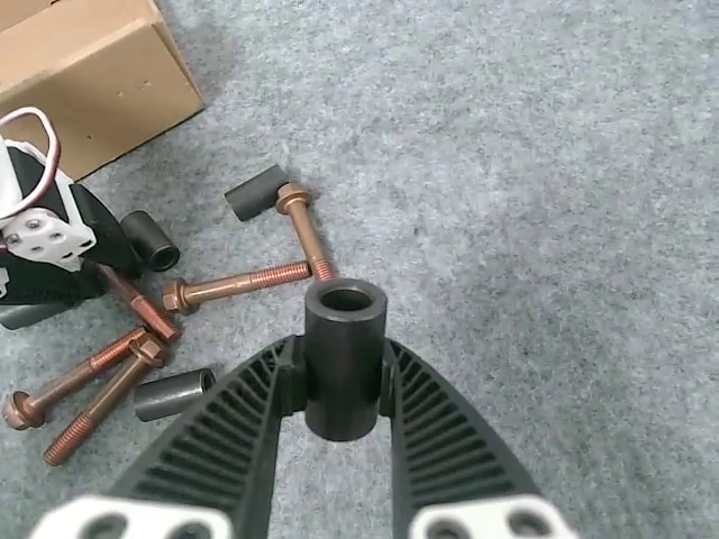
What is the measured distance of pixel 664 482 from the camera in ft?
0.67

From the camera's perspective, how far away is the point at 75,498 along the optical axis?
23.8 cm

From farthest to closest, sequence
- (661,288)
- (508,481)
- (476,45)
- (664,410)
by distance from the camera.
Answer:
(476,45) → (661,288) → (664,410) → (508,481)

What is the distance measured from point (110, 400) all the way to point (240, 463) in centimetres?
18.8

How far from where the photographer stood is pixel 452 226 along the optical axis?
0.27 metres

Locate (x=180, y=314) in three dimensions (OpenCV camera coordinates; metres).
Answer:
(-0.101, 0.024, 0.269)

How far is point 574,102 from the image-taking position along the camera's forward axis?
0.938 ft

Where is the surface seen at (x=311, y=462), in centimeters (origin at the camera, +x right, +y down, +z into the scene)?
(-2.7, 8.7, 22.9)

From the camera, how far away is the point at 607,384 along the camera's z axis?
22.4 cm

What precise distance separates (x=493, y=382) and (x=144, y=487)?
17.7 cm

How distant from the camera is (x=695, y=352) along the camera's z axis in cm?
22.4

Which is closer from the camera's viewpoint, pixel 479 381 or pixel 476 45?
pixel 479 381

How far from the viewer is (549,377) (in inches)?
8.99

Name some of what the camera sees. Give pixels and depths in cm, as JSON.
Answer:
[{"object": "black sleeve", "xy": [344, 348], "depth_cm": 11.8}]

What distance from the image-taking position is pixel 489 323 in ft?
0.80

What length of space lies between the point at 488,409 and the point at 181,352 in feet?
0.51

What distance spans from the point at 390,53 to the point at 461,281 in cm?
16.2

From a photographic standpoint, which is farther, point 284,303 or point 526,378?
point 284,303
